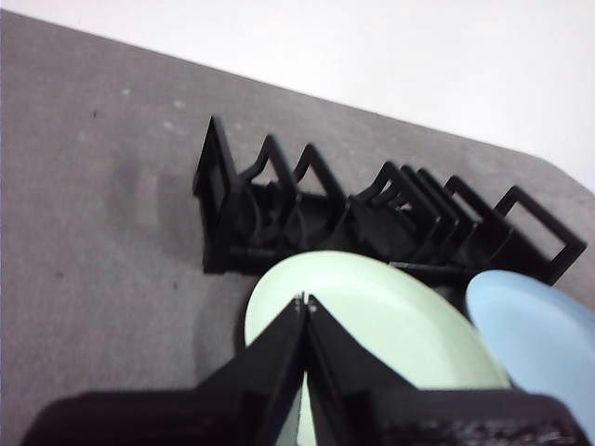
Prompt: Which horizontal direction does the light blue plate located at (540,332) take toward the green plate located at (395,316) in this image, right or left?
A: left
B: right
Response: A

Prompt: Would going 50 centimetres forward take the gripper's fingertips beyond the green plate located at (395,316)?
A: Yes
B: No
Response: A

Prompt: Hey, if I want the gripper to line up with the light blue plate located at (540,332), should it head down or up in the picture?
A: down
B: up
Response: A

